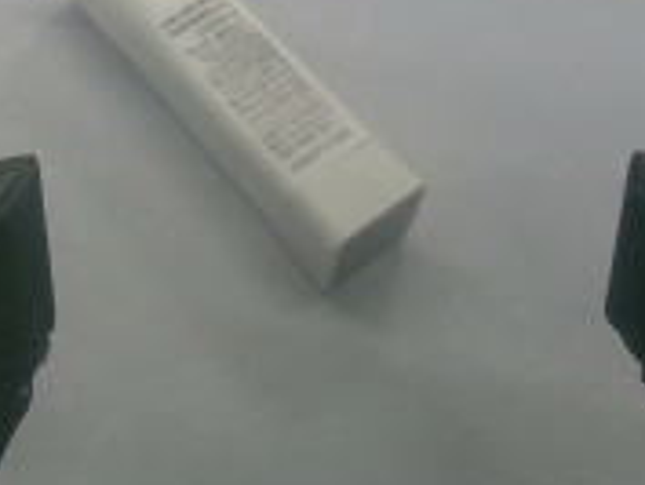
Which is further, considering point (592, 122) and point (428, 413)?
point (592, 122)

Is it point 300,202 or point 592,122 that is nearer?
point 300,202

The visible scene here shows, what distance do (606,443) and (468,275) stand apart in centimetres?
3.4

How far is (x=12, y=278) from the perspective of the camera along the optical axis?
0.283 feet

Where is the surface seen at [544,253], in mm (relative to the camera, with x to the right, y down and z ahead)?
(39, 2, 143)

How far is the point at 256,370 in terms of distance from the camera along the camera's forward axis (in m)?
0.129

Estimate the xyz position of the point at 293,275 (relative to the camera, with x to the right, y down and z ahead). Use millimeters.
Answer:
(-5, 6, 138)

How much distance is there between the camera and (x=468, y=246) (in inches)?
5.62

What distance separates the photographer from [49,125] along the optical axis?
0.149m

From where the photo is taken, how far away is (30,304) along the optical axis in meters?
0.091

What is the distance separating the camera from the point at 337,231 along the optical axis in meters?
0.121

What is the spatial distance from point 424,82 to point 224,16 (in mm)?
46

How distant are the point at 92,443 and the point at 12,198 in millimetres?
50

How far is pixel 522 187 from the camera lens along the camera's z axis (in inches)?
5.89

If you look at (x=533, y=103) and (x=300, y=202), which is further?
(x=533, y=103)

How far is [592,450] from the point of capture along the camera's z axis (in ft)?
0.417

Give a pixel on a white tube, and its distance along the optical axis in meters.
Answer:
(231,78), 0.130 meters

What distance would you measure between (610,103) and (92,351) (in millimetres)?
110
